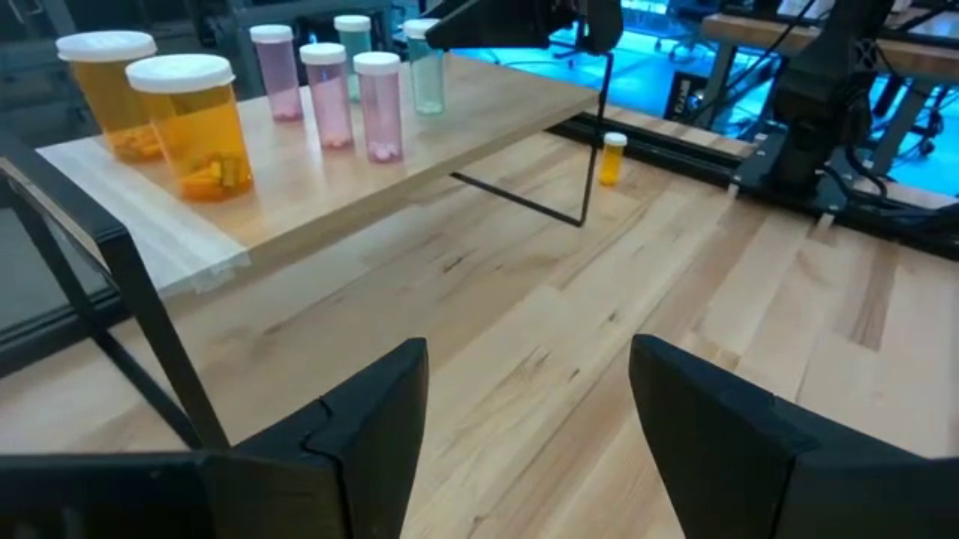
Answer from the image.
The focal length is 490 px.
Prompt: From the camera's view, can you rule out the pink bottle located at <375, 65> being to the left of the white cap located at <114, 45>?
(1) no (2) yes
Response: 2

Prompt: With only rightward moves allowed in the camera's view, which of the pink bottle located at <375, 65> or the white cap located at <114, 45> should be moved to close the gap between them?
(1) the white cap (2) the pink bottle
Response: 1

